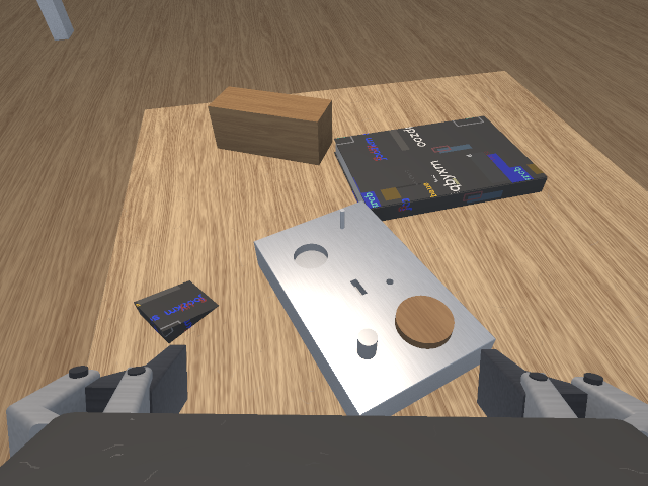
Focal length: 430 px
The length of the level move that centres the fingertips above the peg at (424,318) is 148 mm.
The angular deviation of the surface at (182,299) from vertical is 71 degrees.
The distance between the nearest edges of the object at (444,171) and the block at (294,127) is 10 mm.
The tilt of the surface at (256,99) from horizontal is 0 degrees.
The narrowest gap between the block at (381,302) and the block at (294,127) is 125 mm.
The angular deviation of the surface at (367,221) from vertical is 90 degrees.
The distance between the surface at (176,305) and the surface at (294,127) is 266 mm.
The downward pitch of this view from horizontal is 45 degrees.
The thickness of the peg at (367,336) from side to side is 15 mm.
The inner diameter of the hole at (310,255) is 33 mm.
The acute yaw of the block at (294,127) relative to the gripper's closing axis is 18 degrees.
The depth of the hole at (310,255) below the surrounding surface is 10 mm.
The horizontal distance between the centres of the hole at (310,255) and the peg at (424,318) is 121 mm.
